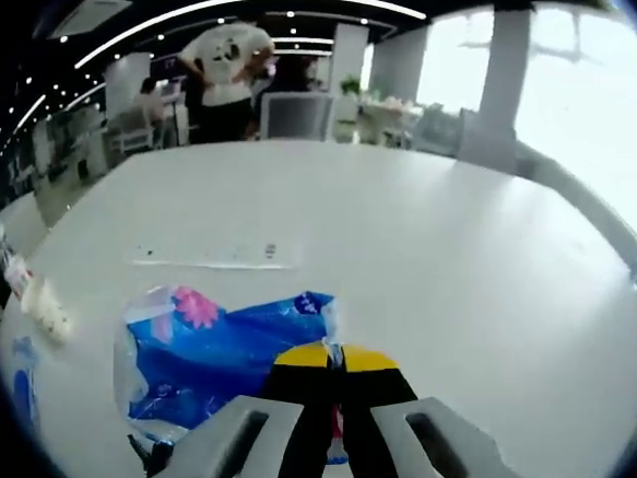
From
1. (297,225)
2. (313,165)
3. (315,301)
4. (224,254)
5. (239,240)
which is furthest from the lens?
(313,165)

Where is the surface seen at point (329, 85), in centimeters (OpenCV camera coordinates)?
(18.1, -335.7, 429.1)

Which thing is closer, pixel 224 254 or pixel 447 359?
pixel 447 359

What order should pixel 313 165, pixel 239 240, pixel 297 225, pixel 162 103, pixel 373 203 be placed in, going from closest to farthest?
pixel 239 240 → pixel 297 225 → pixel 373 203 → pixel 313 165 → pixel 162 103

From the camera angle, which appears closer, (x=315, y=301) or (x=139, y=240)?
(x=315, y=301)

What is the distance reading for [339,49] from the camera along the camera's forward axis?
3794mm

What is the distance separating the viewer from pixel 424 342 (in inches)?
8.15

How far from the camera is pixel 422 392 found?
0.164 metres

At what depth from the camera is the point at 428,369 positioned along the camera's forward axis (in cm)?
18.3

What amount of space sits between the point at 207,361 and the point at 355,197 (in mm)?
404

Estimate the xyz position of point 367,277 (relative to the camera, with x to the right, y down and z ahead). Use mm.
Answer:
(61, 47, 280)

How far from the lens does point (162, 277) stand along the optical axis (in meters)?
0.253

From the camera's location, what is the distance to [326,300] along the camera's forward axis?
5.24 inches

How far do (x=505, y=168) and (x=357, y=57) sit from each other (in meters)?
4.721

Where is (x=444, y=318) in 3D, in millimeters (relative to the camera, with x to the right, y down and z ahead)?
(145, 93, 230)

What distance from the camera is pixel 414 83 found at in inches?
126.55

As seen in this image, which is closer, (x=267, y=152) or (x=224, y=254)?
(x=224, y=254)

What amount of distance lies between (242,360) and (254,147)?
710 millimetres

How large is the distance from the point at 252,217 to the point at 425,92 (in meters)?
3.986

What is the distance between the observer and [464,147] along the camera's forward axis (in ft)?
2.758

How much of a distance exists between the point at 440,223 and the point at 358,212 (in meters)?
0.160

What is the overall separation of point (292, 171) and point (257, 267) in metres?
0.314

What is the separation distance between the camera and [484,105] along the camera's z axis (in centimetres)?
179.0
